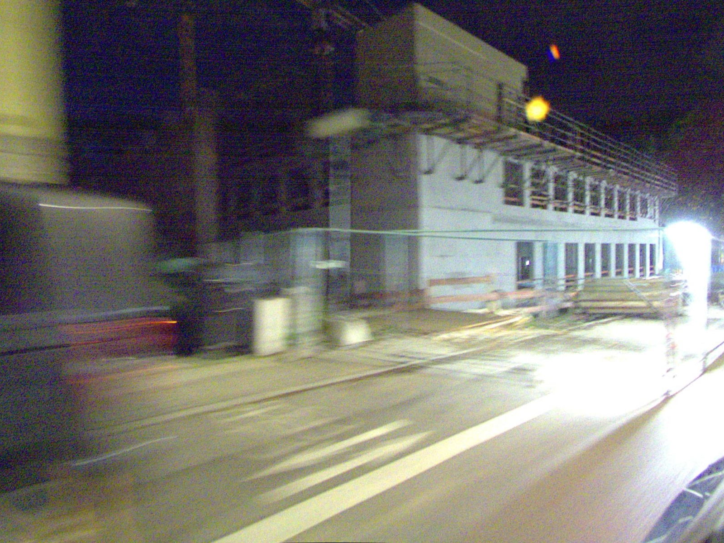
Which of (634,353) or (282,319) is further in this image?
(634,353)

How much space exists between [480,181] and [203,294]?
1766 centimetres

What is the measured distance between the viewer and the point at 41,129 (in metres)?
4.88

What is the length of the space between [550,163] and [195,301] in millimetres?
25373

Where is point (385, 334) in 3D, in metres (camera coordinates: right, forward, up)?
(0.46, 9.10, -1.22)

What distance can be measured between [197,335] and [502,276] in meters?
19.3

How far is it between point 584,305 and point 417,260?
21.2 ft

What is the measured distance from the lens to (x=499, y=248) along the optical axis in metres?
23.3

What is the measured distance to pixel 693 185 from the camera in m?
48.9

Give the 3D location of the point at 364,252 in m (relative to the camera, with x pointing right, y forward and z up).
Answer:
(0.08, 21.12, 0.88)

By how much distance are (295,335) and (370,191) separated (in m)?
14.1

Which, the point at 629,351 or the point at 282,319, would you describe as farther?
the point at 629,351

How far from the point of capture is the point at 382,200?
20.2m

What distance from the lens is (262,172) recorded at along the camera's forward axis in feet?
88.3

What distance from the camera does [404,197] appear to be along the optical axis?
1932cm

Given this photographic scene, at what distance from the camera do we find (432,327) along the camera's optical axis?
31.3 ft

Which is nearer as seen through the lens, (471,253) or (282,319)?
(282,319)

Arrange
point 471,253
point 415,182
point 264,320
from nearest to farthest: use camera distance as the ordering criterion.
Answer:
1. point 264,320
2. point 415,182
3. point 471,253

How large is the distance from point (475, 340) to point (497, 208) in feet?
51.0

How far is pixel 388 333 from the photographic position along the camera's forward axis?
9610 millimetres

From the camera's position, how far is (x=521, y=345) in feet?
28.0

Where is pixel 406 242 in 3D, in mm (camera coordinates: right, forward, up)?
(1871, 19344, 1206)

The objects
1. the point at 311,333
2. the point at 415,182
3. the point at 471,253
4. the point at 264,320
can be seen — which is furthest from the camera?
the point at 471,253
